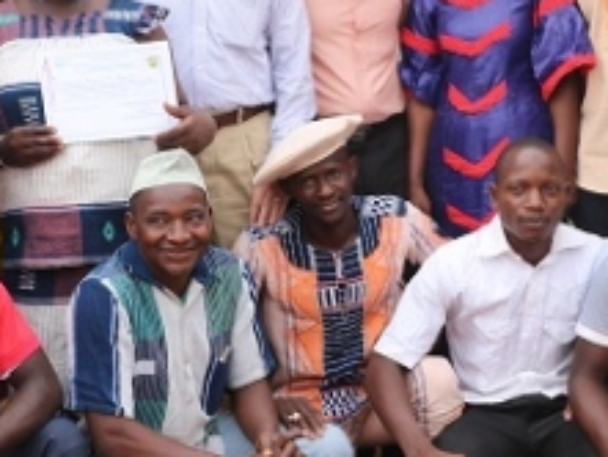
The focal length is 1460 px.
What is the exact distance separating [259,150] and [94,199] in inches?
22.5

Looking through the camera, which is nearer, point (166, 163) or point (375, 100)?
point (166, 163)

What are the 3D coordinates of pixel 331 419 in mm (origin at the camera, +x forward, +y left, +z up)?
(4206, -78, -545)

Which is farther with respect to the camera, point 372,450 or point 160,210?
point 372,450

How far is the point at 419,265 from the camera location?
14.2 ft

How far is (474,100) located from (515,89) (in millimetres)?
123

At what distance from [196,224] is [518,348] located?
100 centimetres

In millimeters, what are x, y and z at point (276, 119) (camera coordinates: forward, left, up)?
(4222, 80, 314)

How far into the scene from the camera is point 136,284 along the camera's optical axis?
3.80 meters

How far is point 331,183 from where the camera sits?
4027 mm

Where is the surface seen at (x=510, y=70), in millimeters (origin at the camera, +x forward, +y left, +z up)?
(4266, -599, 460)

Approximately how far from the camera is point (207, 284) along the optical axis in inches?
155

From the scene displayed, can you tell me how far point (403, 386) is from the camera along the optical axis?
4.06 meters

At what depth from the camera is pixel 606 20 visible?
431 cm

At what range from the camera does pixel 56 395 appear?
3659 millimetres

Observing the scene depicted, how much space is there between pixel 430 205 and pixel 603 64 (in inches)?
25.9

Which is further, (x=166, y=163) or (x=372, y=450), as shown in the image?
(x=372, y=450)

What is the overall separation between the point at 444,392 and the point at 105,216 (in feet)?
3.46

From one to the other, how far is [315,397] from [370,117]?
2.82 ft

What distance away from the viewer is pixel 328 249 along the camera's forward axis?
4185 mm

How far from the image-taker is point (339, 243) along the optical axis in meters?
4.19
